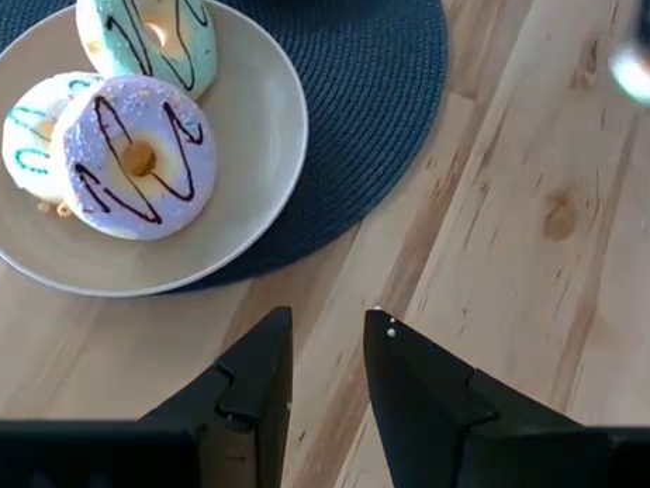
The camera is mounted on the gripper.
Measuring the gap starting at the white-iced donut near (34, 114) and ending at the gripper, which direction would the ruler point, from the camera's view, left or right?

right

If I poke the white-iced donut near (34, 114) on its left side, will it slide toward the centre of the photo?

yes

